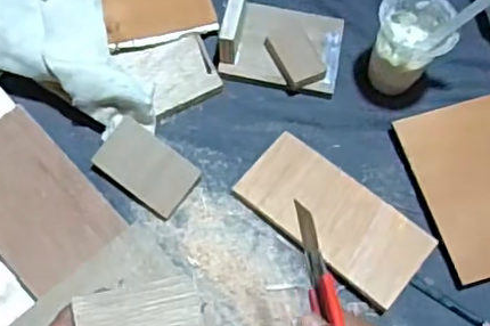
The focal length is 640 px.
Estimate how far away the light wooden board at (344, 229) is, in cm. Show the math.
Opposite edges: (259, 157), (411, 278)
Real size ≈ 17.5 cm
Apparent size = √((411 - 259)² + (278 - 157)²) = 194 px
Depth = focal length × real size / apparent size = 640 × 17.5 / 194 = 57.7 cm
